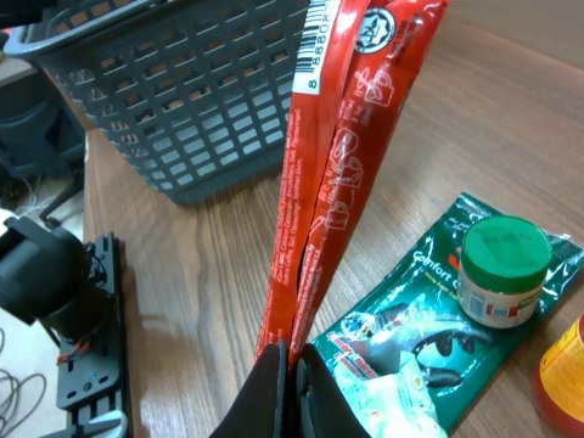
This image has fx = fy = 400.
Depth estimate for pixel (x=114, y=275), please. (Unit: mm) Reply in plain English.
Relative to the camera, pixel (x=114, y=275) sits at a depth of 509 mm.
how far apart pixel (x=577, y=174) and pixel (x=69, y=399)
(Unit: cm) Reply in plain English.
A string stretched from pixel (x=577, y=174) to pixel (x=69, y=399) would measure 61.2 cm.
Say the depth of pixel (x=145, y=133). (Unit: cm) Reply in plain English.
In camera coordinates, pixel (x=145, y=133) has a depth of 49.3 cm.
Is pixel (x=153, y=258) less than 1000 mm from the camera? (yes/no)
Yes.
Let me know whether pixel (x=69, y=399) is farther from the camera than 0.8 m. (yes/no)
No.
